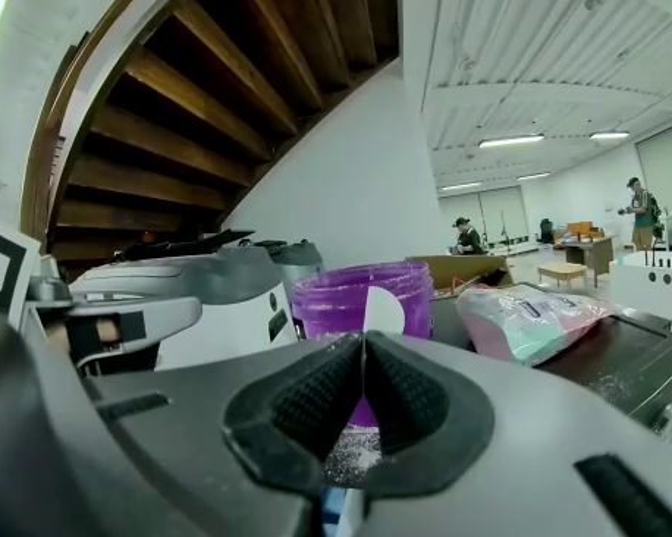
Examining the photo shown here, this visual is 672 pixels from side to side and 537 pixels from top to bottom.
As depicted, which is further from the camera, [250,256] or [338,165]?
[338,165]

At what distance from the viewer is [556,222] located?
3413 mm

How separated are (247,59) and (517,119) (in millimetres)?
3654

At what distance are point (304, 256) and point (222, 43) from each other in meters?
1.121

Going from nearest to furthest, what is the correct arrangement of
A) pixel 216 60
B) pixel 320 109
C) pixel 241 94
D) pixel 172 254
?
pixel 172 254 < pixel 216 60 < pixel 241 94 < pixel 320 109

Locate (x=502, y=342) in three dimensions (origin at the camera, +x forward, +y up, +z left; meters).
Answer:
(0.226, -0.099, -0.198)

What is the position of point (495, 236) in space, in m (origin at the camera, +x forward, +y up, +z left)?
(4.113, 0.594, -3.508)

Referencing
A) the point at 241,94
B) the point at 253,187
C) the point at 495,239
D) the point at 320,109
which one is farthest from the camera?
the point at 495,239

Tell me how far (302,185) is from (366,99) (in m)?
0.849

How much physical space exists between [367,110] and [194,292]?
1.670m

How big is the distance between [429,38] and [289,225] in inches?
67.55

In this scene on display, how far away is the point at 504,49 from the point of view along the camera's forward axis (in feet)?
3.352

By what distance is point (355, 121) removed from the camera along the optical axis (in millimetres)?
1437

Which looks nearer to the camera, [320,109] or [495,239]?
[320,109]

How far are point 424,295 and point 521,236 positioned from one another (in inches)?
221.82

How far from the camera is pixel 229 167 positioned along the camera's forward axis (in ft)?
4.657

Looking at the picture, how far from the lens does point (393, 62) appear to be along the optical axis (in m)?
1.259

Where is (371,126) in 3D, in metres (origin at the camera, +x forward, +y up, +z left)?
(1.436, 1.064, -0.252)

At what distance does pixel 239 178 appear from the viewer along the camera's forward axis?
154.2cm

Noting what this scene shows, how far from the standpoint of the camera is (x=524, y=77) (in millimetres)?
1312

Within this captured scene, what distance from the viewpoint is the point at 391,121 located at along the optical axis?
1.411m

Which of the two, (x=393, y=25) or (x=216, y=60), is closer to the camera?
(x=216, y=60)

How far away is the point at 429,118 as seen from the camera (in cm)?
229.5
